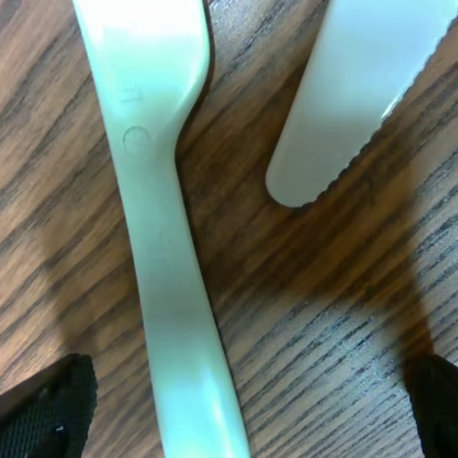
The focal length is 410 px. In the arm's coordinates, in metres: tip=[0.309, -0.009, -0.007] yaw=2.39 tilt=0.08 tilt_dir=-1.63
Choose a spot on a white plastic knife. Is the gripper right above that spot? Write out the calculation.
White plastic knife: at (379, 36)
Going straight down, the gripper lands at: (247, 364)
Error right in the picture ~ 0.023 m
Error up in the picture ~ 0.072 m
Picture right, in the arm's axes = (cos(yaw), sin(yaw)) = (cos(2.39), sin(2.39)) = (-0.731, 0.683)
Picture up, in the arm's axes = (-sin(yaw), cos(yaw)) = (-0.683, -0.731)
Move = error right * picture right + error up * picture up = 0.023 * (-0.731, 0.683) + 0.072 * (-0.683, -0.731) = (-0.066, -0.037) m
Goal = tip + move = (0.309, -0.009) + (-0.066, -0.037) = (0.243, -0.046) m
Length of the move = sqrt((-0.066)**2 + (-0.037)**2) = 0.076 m
Lined up (within 0.02 m)? 0.076 >= 0.02, so no
